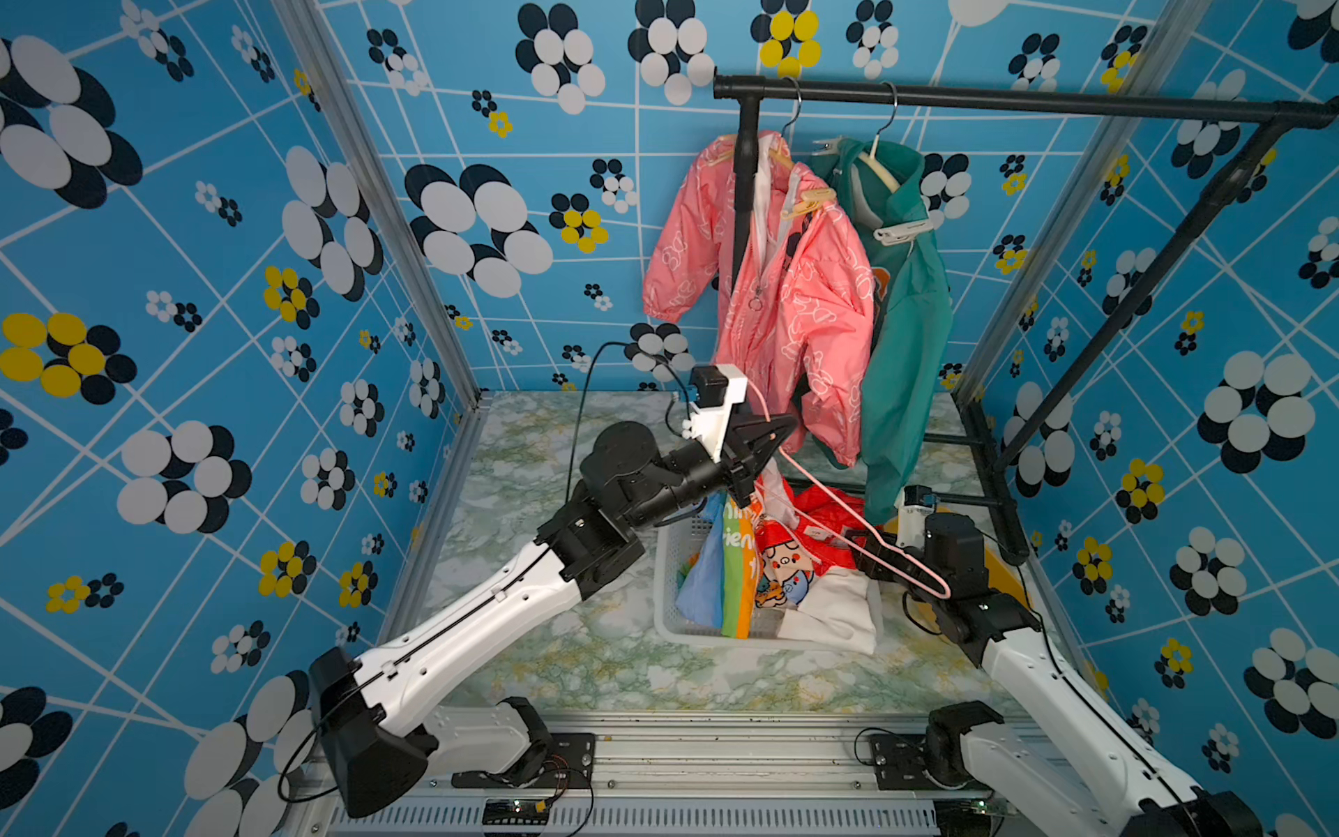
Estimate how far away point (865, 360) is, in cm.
66.3
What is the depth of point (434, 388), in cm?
111.9
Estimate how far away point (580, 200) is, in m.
0.915
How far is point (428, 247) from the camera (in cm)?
98.0
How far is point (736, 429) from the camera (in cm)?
52.5
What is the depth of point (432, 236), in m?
0.958
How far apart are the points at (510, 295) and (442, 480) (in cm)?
43.6
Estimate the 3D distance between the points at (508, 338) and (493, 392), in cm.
16.2
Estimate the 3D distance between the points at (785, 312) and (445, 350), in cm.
81.7
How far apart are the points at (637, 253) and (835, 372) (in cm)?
52.2
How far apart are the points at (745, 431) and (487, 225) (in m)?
0.717
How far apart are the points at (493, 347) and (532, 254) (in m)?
0.271
